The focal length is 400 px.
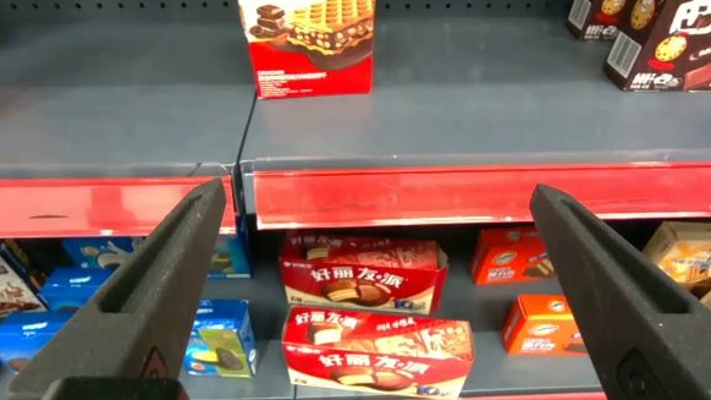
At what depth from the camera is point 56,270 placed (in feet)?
1.72

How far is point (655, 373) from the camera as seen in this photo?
0.235ft

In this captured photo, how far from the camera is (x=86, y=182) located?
0.817ft

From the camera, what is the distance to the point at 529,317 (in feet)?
1.68

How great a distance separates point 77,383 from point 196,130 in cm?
25.1

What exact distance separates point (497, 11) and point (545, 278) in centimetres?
42.5

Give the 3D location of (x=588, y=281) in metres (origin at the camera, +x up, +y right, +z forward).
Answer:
(-0.019, 0.055, 0.094)

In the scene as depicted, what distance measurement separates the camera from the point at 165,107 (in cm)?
31.1

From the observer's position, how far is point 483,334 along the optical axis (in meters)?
0.58

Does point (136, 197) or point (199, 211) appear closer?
point (199, 211)

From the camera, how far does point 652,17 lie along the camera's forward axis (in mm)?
305

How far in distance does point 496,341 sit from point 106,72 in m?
0.57

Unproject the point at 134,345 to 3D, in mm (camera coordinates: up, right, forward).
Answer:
(-25, -38, 69)

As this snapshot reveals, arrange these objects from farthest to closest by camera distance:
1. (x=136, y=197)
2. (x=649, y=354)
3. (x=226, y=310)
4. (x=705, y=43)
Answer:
(x=226, y=310) → (x=705, y=43) → (x=136, y=197) → (x=649, y=354)

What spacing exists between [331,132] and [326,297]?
373 millimetres

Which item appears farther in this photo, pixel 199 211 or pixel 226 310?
pixel 226 310

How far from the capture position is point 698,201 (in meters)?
0.28

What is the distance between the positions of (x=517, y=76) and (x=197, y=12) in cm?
34.2

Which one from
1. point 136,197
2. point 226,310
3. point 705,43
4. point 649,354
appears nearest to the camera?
point 649,354

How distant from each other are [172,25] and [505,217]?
0.40 m

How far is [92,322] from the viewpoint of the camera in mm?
71

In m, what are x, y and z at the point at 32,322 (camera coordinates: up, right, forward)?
(-0.141, -0.372, 0.459)

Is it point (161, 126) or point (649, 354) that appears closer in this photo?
point (649, 354)
